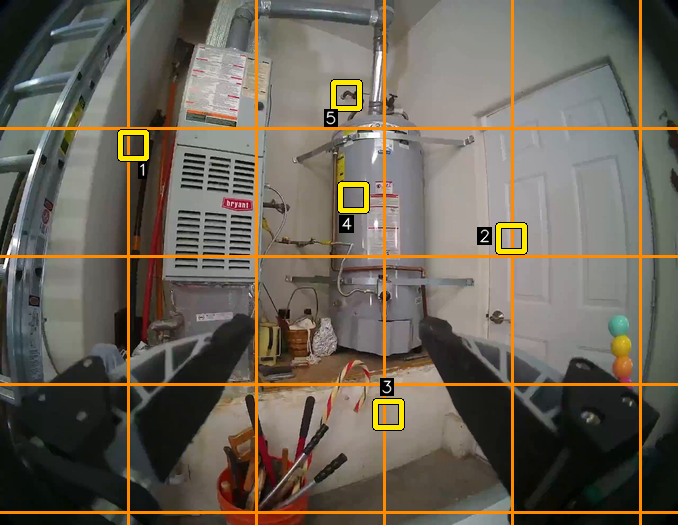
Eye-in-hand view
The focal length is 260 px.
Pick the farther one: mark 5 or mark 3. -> It's mark 5.
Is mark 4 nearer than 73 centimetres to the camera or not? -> no
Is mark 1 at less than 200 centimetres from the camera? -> yes
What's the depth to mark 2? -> Somewhere near 127 centimetres.
